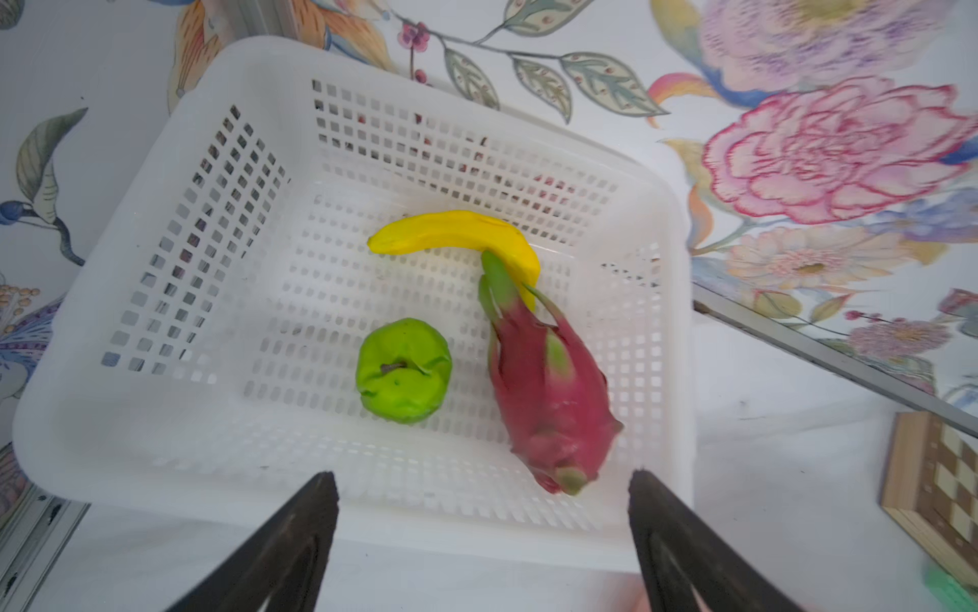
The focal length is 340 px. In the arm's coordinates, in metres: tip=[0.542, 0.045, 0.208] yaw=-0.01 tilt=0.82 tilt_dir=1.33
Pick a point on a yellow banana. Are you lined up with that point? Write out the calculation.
Yellow banana: pixel (456, 228)
Going straight down, the gripper lands at: (427, 446)
Error right in the picture ≈ 0.014 m
Error up in the picture ≈ 0.166 m
Picture right, in the arm's axes = (cos(yaw), sin(yaw)) = (cos(-0.01), sin(-0.01)) = (1.000, -0.010)
Picture up, in the arm's axes = (-sin(yaw), cos(yaw)) = (0.010, 1.000)
Move = error right · picture right + error up · picture up = 0.014 · (1.000, -0.010) + 0.166 · (0.010, 1.000) = (0.016, 0.166) m
New position = tip + move = (0.542, 0.045) + (0.016, 0.166) = (0.558, 0.211) m
Length of the move = √(0.016² + 0.166²) = 0.167 m
Lined up (within 0.02 m)? 0.167 ≥ 0.02, so no
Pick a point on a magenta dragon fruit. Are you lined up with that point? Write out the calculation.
Magenta dragon fruit: pixel (548, 379)
Going straight down, the gripper lands at: (427, 446)
Error right in the picture ≈ 0.069 m
Error up in the picture ≈ 0.043 m
Picture right, in the arm's axes = (cos(yaw), sin(yaw)) = (cos(-0.01), sin(-0.01)) = (1.000, -0.010)
Picture up, in the arm's axes = (-sin(yaw), cos(yaw)) = (0.010, 1.000)
Move = error right · picture right + error up · picture up = 0.069 · (1.000, -0.010) + 0.043 · (0.010, 1.000) = (0.069, 0.042) m
New position = tip + move = (0.542, 0.045) + (0.069, 0.042) = (0.611, 0.087) m
Length of the move = √(0.069² + 0.042²) = 0.081 m
Lined up (within 0.02 m)? 0.081 ≥ 0.02, so no
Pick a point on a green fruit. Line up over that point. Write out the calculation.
Green fruit: pixel (405, 358)
Going straight down, the gripper lands at: (427, 446)
Error right in the picture ≈ -0.023 m
Error up in the picture ≈ 0.055 m
Picture right, in the arm's axes = (cos(yaw), sin(yaw)) = (cos(-0.01), sin(-0.01)) = (1.000, -0.010)
Picture up, in the arm's axes = (-sin(yaw), cos(yaw)) = (0.010, 1.000)
Move = error right · picture right + error up · picture up = -0.023 · (1.000, -0.010) + 0.055 · (0.010, 1.000) = (-0.022, 0.055) m
New position = tip + move = (0.542, 0.045) + (-0.022, 0.055) = (0.520, 0.100) m
Length of the move = √((-0.022)² + 0.055²) = 0.059 m
Already lined up (within 0.02 m)? 0.059 ≥ 0.02, so no
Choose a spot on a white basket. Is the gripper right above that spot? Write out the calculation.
White basket: pixel (191, 400)
Going straight down, the gripper lands at: (427, 446)
Error right in the picture ≈ -0.155 m
Error up in the picture ≈ 0.030 m
Picture right, in the arm's axes = (cos(yaw), sin(yaw)) = (cos(-0.01), sin(-0.01)) = (1.000, -0.010)
Picture up, in the arm's axes = (-sin(yaw), cos(yaw)) = (0.010, 1.000)
Move = error right · picture right + error up · picture up = -0.155 · (1.000, -0.010) + 0.030 · (0.010, 1.000) = (-0.155, 0.032) m
New position = tip + move = (0.542, 0.045) + (-0.155, 0.032) = (0.387, 0.077) m
Length of the move = √((-0.155)² + 0.032²) = 0.158 m
Lined up (within 0.02 m)? 0.158 ≥ 0.02, so no
